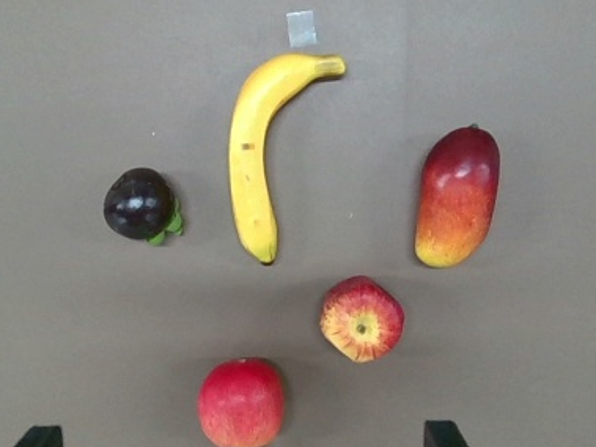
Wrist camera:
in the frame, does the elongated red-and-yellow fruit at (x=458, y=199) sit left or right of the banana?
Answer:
right
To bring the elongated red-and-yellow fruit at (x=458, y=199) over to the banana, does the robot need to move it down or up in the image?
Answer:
up
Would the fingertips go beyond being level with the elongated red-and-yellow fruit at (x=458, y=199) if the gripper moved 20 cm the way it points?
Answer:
no
